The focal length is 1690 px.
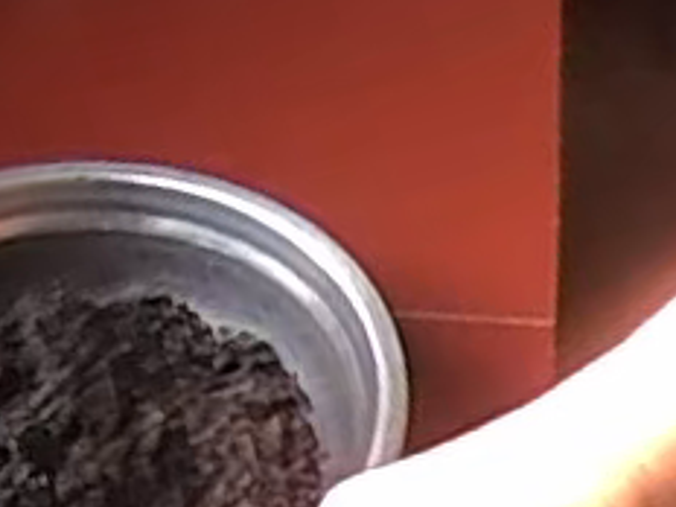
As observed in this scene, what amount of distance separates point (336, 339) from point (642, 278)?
1488 millimetres

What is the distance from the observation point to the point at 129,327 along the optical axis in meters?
0.646

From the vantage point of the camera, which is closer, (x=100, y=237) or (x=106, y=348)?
(x=106, y=348)

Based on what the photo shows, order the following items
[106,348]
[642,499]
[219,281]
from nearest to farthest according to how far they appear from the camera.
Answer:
[642,499], [106,348], [219,281]

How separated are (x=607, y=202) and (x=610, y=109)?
0.121 m

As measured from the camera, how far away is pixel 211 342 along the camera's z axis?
66.6cm

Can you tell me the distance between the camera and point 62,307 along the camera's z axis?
0.623m

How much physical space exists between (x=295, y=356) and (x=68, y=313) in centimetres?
9.5

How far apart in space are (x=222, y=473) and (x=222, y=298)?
3.75 inches

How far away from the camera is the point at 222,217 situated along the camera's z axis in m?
0.673

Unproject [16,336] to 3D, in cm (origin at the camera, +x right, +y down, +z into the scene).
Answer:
(-11.9, 3.1, 62.0)

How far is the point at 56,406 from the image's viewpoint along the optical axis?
1.943 feet

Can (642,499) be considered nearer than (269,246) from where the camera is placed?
Yes

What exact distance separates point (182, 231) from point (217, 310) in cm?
3.5

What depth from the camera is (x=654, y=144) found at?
2.092 m

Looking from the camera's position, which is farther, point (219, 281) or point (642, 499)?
point (219, 281)

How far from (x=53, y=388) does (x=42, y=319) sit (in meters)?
0.035

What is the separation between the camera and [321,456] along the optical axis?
2.098 ft

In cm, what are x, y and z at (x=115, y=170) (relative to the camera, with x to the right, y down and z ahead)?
(-9.0, -3.4, 67.9)

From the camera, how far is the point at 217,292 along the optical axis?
682 mm

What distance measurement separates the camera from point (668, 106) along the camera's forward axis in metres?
2.087

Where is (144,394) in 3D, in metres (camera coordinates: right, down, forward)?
(-0.071, 0.052, 0.614)

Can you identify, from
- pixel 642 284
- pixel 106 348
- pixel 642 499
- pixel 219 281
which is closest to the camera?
pixel 642 499
